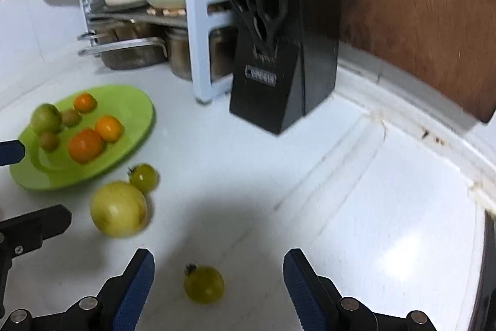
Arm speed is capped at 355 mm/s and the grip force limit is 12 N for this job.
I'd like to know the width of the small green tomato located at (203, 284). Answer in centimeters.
3.0 centimeters
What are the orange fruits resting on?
The orange fruits are on a green plate.
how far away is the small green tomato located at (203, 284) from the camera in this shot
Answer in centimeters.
16.8 centimeters
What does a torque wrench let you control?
How tightly a bolt is turned
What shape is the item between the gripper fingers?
Round, like a small ball
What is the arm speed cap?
The arm speed is capped at 355 mm/s.
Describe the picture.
A gripper reaches over a white worktop with small round fruits, a green plate of fruit, a black knife block and some metal pots on a rack.
